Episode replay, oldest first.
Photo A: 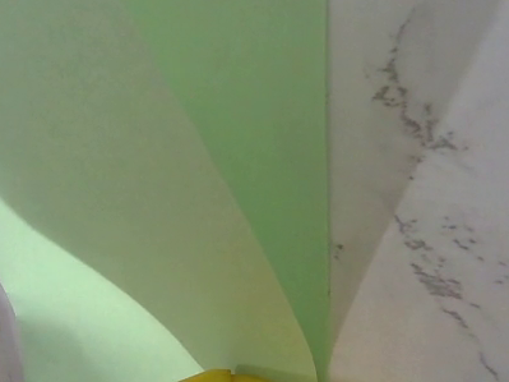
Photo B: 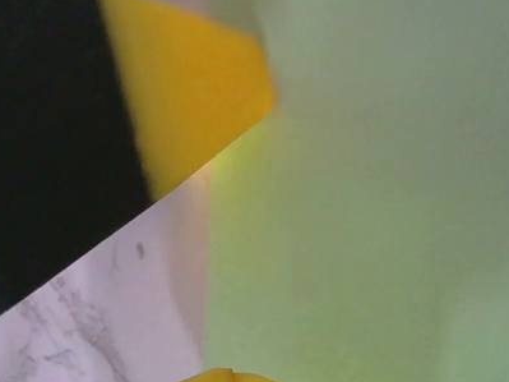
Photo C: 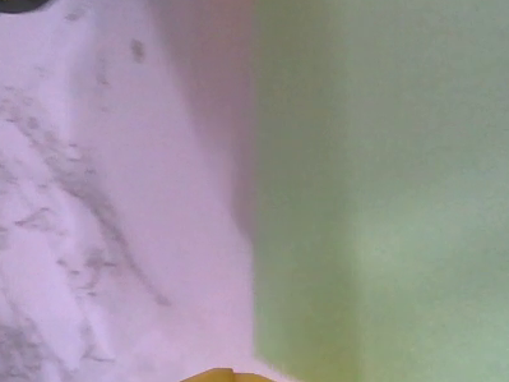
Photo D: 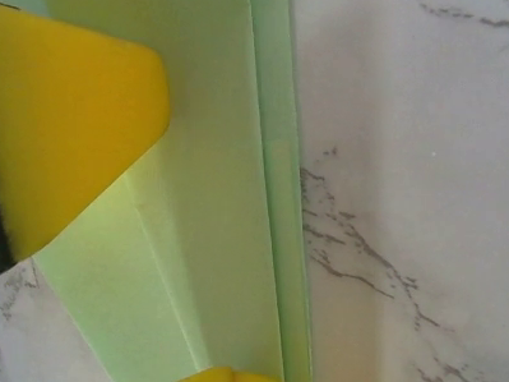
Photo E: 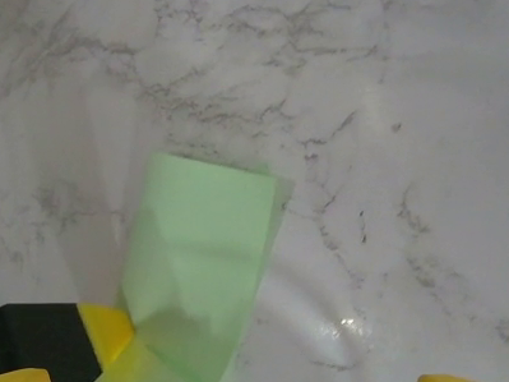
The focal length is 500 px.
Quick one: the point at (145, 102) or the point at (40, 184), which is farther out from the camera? point at (40, 184)
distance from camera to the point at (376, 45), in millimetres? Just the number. 211
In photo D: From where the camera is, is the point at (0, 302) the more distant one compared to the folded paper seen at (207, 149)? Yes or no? yes
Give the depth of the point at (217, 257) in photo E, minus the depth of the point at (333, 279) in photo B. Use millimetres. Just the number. 139
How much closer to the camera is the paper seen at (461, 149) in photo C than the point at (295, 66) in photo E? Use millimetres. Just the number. 165
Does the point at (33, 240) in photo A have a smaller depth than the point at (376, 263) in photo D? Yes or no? no
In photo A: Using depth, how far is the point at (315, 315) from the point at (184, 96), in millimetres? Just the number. 39
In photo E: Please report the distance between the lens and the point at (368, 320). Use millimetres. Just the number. 187
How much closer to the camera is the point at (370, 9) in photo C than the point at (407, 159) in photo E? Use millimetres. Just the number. 114
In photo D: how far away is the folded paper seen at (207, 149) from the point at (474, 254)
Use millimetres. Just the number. 49
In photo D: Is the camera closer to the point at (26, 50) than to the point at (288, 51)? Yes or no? yes
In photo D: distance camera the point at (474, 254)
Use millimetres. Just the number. 72
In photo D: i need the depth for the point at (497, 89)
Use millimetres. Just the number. 69
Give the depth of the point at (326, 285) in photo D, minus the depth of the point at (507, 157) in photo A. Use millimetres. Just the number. 31
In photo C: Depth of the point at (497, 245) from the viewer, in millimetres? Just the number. 71
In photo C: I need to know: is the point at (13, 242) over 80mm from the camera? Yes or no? yes
